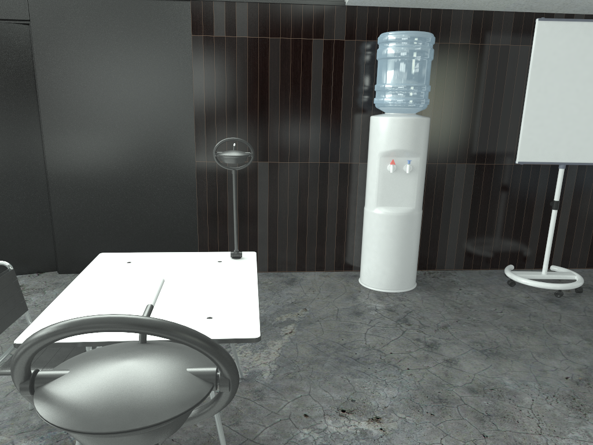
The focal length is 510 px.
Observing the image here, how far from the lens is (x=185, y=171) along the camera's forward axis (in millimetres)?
3836

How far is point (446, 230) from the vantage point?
13.6 ft

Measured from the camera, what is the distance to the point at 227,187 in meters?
3.88

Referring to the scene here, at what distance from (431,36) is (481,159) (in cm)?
112

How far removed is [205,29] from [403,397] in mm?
2731

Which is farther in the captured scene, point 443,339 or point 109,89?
point 109,89

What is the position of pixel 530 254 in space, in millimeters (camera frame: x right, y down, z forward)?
(1940, 267, 4263)

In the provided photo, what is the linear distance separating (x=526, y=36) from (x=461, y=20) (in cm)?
51

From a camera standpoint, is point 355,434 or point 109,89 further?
point 109,89

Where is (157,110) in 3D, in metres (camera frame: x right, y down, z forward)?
(-1.01, -0.81, 3.71)

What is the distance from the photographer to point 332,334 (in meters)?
3.04

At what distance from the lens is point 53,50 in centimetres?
356

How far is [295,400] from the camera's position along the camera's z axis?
2.38 meters

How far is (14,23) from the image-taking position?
3.53 metres

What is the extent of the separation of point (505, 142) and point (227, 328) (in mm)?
3177

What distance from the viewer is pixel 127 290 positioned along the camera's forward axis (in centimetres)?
186

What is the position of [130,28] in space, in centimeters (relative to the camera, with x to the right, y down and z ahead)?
(-116, -135, 357)

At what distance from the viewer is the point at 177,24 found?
3595 mm

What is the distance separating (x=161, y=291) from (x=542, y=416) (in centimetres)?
175

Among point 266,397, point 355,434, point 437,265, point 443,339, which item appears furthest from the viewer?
point 437,265

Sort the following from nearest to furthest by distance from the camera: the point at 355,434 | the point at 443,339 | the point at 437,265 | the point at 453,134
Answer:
the point at 355,434, the point at 443,339, the point at 453,134, the point at 437,265

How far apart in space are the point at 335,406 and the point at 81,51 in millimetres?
2905

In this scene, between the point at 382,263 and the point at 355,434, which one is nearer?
the point at 355,434
